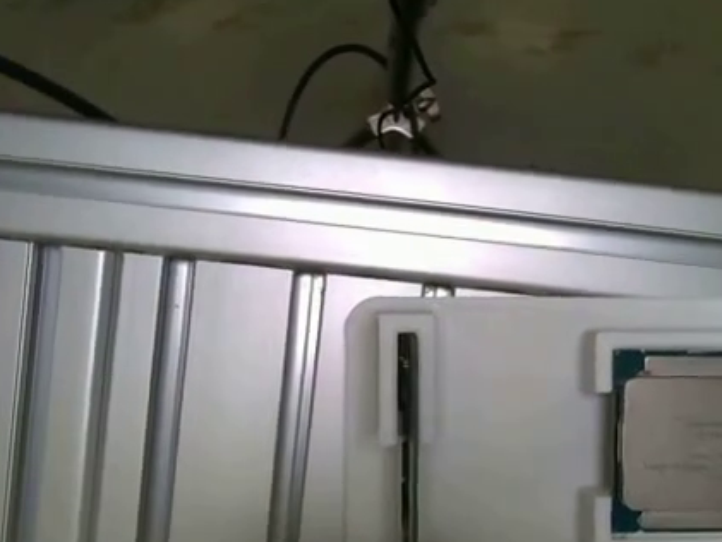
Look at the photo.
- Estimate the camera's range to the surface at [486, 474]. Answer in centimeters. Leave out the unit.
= 19.4
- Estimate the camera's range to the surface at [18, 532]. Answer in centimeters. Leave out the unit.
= 20.4
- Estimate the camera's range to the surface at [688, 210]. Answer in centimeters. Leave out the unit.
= 20.9
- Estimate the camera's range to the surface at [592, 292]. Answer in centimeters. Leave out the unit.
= 20.5
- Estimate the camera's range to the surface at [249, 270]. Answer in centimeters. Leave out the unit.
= 21.0
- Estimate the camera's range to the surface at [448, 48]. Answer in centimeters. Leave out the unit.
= 110.7
